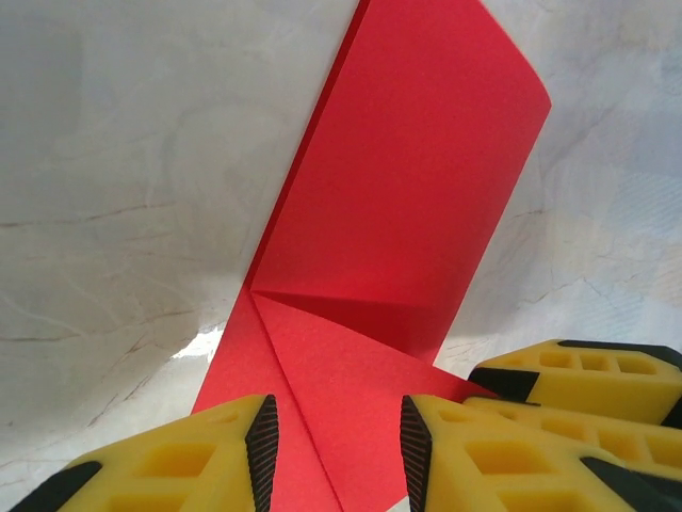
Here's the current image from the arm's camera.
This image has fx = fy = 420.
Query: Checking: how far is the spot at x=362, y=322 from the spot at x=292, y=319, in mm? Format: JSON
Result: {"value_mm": 28}
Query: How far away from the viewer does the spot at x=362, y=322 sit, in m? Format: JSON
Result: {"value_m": 0.137}
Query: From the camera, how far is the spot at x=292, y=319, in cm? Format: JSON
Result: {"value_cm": 11.8}
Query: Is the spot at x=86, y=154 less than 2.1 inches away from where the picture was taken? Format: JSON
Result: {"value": false}
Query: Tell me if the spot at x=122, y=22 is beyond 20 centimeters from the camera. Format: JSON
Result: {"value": false}
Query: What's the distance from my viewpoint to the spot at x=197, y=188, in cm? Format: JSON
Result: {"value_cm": 9.1}
